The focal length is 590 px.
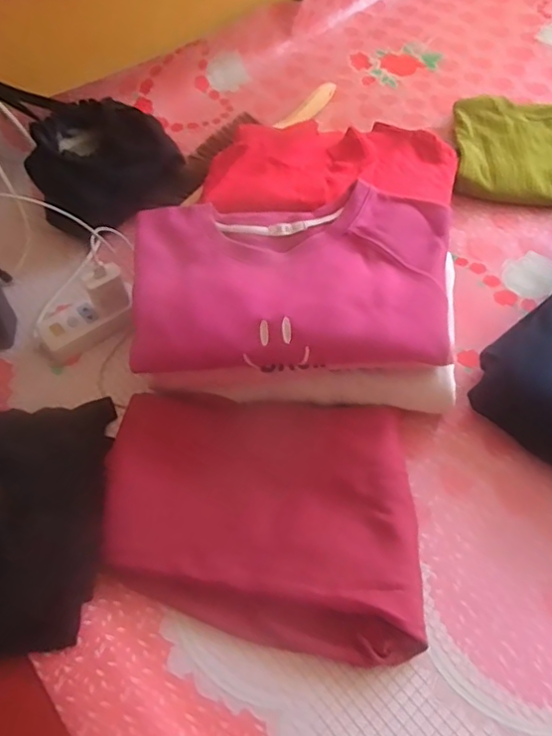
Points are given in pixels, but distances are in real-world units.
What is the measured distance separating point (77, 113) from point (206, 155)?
0.661 ft

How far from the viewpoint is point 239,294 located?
606 millimetres

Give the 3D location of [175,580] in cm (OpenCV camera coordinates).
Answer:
(-9.5, 20.1, 55.8)

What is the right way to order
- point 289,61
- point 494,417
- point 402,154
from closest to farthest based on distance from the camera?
point 494,417 → point 402,154 → point 289,61

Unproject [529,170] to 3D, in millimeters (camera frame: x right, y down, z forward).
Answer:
(372, -291, 867)

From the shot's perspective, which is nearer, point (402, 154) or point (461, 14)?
point (402, 154)

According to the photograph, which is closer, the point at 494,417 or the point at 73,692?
the point at 73,692

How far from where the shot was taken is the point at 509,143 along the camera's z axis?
2.992 feet

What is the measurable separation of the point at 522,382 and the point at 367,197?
0.263 meters

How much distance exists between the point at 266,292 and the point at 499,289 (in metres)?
0.357

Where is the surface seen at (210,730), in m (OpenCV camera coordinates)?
(-0.057, 0.316, 0.514)

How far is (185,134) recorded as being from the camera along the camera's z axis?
104.0 cm

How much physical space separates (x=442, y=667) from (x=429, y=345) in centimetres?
29.7

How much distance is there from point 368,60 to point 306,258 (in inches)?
26.54

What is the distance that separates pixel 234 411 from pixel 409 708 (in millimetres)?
327

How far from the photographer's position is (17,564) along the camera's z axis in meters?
0.609

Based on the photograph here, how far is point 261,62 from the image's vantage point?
1111mm

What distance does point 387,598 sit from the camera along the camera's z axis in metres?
0.539

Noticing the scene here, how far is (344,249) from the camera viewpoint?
2.101ft

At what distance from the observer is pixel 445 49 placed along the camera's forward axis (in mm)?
1115

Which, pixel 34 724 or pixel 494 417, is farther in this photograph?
pixel 494 417

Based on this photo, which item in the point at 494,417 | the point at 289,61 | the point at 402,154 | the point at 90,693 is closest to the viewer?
the point at 90,693

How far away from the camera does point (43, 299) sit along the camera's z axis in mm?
837
